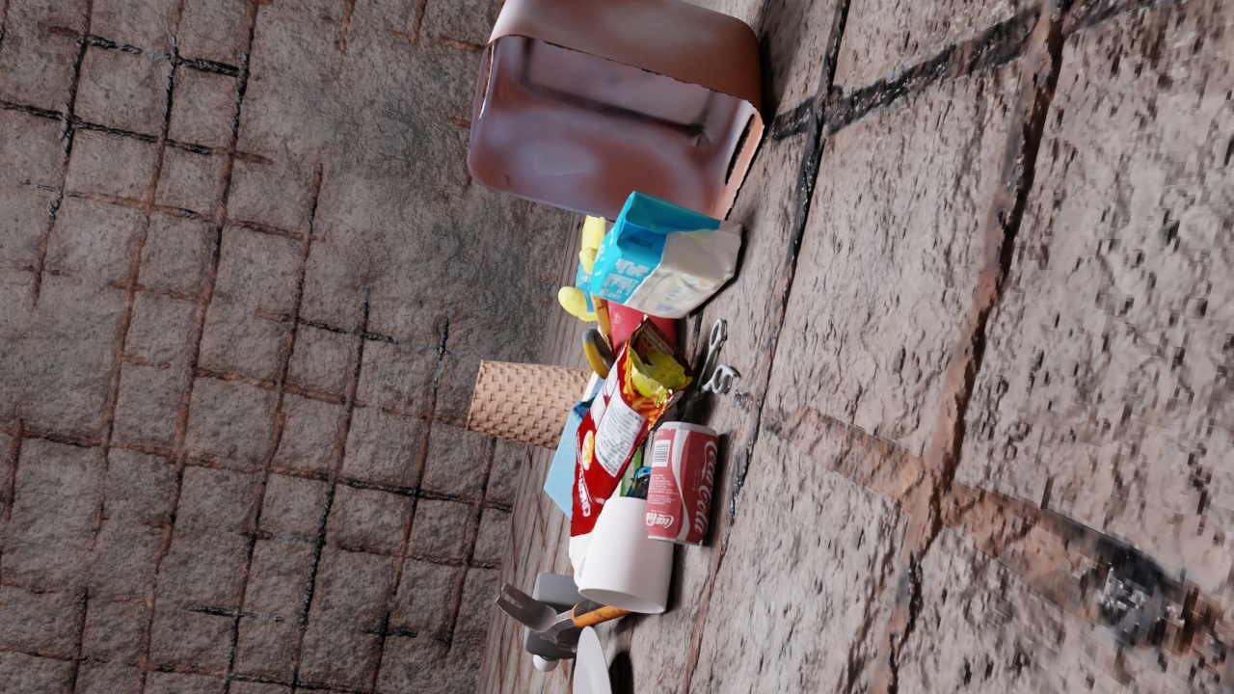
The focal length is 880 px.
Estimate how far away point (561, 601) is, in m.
1.171
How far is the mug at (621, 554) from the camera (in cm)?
83.4
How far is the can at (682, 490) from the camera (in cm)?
73.9
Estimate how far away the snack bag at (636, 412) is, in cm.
88.1
